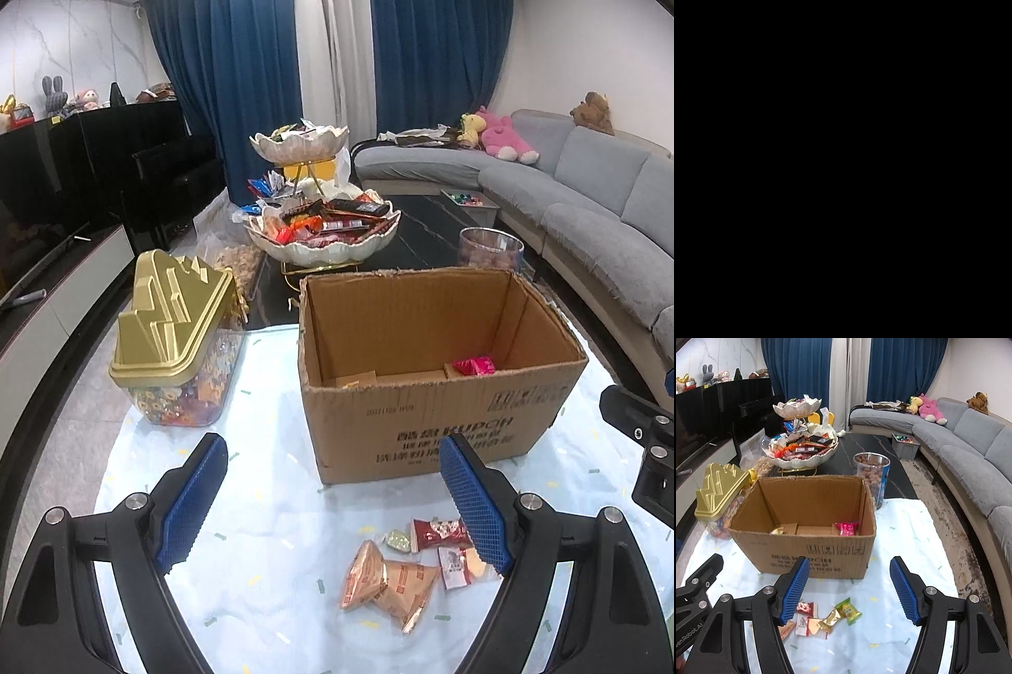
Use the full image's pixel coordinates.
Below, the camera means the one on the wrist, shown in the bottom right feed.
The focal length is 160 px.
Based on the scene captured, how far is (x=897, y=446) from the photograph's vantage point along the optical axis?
1.557 metres

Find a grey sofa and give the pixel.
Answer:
(989, 472)

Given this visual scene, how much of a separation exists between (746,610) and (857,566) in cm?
21.9

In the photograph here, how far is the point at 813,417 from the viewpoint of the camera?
1.190 metres

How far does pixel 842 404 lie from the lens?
2.144m

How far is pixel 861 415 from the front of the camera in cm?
168.3

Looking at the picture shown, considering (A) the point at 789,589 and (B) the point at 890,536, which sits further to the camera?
(B) the point at 890,536

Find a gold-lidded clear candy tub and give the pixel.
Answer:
[718,498]

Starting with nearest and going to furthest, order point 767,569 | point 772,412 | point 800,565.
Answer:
point 800,565 < point 767,569 < point 772,412

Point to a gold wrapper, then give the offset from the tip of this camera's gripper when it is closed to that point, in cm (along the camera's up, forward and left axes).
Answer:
(832, 618), offset (-15.5, 10.6, 2.9)

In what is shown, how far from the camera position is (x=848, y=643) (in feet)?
0.668

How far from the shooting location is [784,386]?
1902 millimetres

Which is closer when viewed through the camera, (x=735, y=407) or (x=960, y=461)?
(x=960, y=461)

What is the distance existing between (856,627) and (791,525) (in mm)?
285

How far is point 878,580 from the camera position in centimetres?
30.0

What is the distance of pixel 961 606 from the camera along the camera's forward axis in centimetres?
5.5

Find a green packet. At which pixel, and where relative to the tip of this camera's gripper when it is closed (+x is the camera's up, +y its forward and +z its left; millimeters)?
(848,608), offset (-142, 121, -2)

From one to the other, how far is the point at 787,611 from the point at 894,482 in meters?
0.574

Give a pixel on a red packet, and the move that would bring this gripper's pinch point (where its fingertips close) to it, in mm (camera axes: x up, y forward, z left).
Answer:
(805, 607), offset (-140, 118, 77)

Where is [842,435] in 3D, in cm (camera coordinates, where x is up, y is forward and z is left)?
(44.6, 93.6, 1.5)

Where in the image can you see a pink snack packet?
(845,528)

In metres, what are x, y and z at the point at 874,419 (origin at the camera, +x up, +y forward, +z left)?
(1.020, 1.650, -0.351)

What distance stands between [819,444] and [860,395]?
2237 mm
